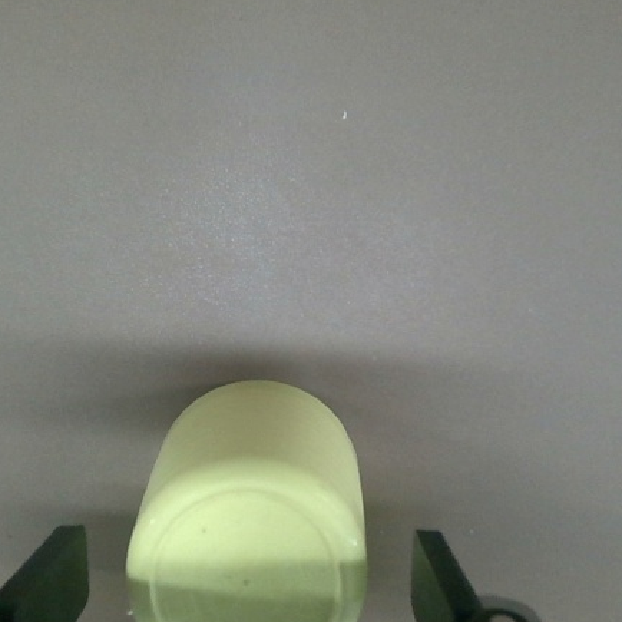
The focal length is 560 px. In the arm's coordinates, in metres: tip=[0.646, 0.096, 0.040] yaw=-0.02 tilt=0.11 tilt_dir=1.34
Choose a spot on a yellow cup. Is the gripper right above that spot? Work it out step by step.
Yellow cup: pixel (248, 485)
Spot straight below the gripper: (255, 543)
Error right in the picture ≈ 0.000 m
Error up in the picture ≈ 0.027 m
Picture right, in the arm's axes = (cos(yaw), sin(yaw)) = (cos(-0.02), sin(-0.02)) = (1.000, -0.020)
Picture up, in the arm's axes = (-sin(yaw), cos(yaw)) = (0.020, 1.000)
Move = error right · picture right + error up · picture up = 0.000 · (1.000, -0.020) + 0.027 · (0.020, 1.000) = (0.001, 0.027) m
New position = tip + move = (0.646, 0.096) + (0.001, 0.027) = (0.647, 0.123) m
Length of the move = √(0.001² + 0.027²) = 0.027 m
Lined up (within 0.02 m)? 0.027 ≥ 0.02, so no
